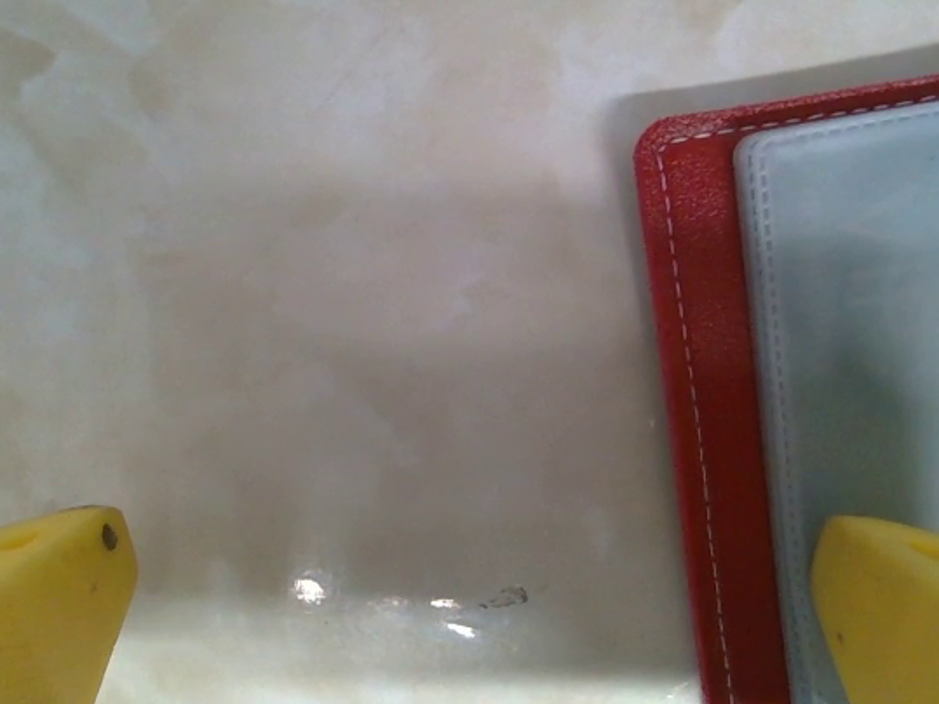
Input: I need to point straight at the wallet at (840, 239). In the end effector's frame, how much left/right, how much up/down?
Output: right 5.0 cm; up 3.8 cm
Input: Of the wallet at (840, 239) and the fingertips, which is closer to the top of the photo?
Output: the wallet at (840, 239)
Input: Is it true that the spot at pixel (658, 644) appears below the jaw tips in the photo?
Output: yes
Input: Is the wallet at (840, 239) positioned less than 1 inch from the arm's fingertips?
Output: no
